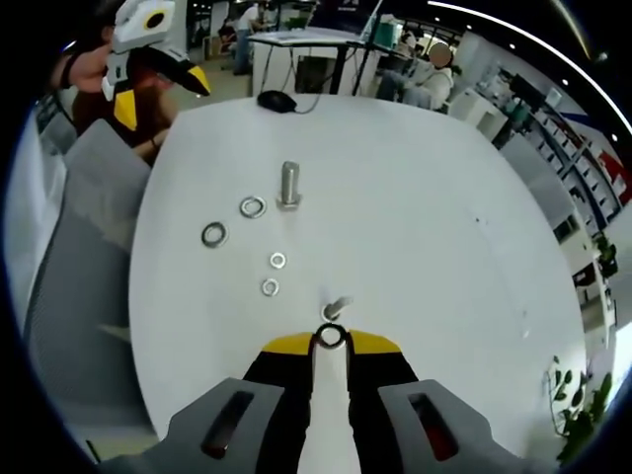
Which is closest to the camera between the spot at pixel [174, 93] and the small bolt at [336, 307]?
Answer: The small bolt at [336, 307], I think.
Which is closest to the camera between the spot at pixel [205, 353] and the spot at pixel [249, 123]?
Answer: The spot at pixel [205, 353], I think.
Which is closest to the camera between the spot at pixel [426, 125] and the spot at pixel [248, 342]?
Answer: The spot at pixel [248, 342], I think.
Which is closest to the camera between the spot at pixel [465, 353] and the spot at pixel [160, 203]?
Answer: The spot at pixel [465, 353], I think.
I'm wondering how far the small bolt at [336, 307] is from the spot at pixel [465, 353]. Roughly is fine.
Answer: roughly 21 centimeters
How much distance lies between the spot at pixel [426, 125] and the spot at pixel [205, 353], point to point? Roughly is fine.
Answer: I'd say 72 centimeters.
